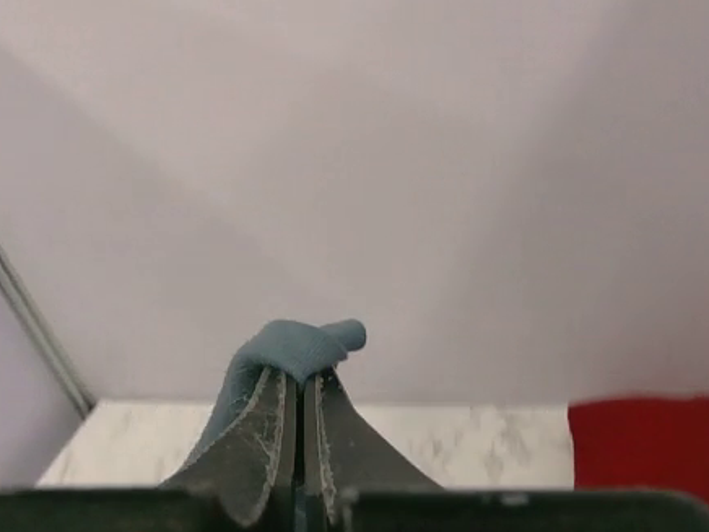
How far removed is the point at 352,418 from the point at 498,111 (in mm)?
631

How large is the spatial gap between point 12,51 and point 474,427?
0.793 m

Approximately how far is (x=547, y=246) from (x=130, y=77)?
54.3 cm

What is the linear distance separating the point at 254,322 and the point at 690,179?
59.5 cm

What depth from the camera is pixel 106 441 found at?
1057 millimetres

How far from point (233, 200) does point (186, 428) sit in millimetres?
426

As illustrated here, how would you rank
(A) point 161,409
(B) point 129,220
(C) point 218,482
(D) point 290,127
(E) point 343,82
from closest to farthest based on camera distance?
(C) point 218,482 → (E) point 343,82 → (D) point 290,127 → (B) point 129,220 → (A) point 161,409

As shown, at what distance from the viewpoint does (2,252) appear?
101.2cm

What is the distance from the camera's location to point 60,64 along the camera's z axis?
2.574 ft

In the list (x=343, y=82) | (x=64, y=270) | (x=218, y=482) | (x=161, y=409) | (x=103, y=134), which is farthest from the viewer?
(x=161, y=409)

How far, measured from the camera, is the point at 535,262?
778 mm

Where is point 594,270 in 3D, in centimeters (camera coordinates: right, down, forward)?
(28.0, 0.6, 76.4)

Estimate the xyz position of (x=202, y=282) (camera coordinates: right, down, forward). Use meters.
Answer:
(-0.227, 0.024, 0.934)

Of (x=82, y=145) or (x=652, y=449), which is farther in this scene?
(x=82, y=145)

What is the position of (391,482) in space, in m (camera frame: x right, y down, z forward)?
(0.005, 0.027, 0.079)

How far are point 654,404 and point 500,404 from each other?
20.9cm

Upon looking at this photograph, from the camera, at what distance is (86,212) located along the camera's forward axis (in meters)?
0.915

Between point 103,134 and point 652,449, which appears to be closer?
point 652,449

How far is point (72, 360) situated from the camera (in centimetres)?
112.2

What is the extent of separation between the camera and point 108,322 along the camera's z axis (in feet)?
3.414

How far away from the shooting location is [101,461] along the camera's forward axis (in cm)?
101.9

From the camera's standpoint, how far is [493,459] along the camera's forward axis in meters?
0.838

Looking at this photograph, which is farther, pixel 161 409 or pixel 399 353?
pixel 161 409
